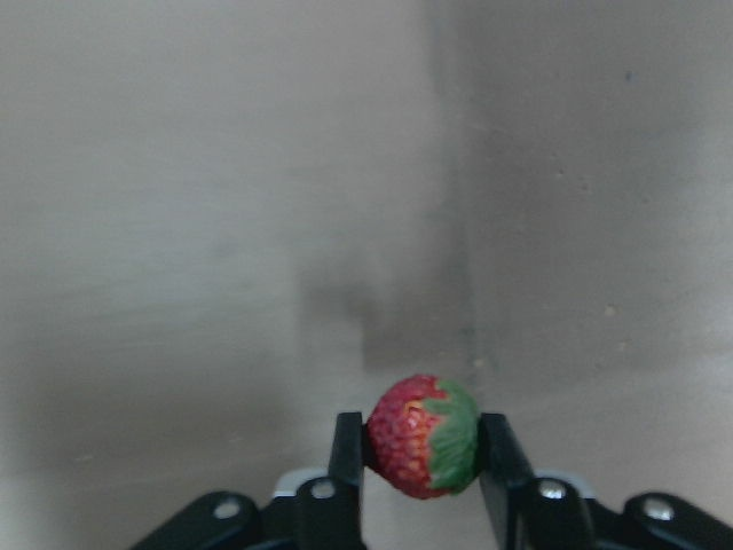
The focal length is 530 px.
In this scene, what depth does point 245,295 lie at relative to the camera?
179 mm

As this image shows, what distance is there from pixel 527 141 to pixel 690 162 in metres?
0.061

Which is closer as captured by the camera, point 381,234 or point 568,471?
point 381,234

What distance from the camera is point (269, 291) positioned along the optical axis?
0.590 feet

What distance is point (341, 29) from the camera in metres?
0.169

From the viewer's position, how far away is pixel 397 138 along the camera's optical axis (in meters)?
0.177

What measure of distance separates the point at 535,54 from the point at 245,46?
0.095 metres

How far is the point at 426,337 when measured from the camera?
188 mm

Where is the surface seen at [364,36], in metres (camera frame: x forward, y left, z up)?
(0.171, 0.002, 0.077)

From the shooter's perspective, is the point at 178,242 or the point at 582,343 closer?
the point at 178,242

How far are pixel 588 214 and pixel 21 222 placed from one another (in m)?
0.189

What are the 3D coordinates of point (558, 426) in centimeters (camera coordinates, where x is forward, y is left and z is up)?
(19.9, -7.1, -5.6)

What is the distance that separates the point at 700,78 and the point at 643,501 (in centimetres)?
15.3

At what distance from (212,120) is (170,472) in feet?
0.396

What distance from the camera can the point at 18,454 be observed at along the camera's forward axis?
0.179 meters

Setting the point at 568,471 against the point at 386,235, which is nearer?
the point at 386,235

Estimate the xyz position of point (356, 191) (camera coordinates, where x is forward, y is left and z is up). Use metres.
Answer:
(0.178, 0.004, 0.028)

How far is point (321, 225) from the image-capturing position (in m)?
0.178

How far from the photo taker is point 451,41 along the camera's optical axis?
17.4cm

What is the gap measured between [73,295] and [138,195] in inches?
1.54

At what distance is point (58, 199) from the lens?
168 mm
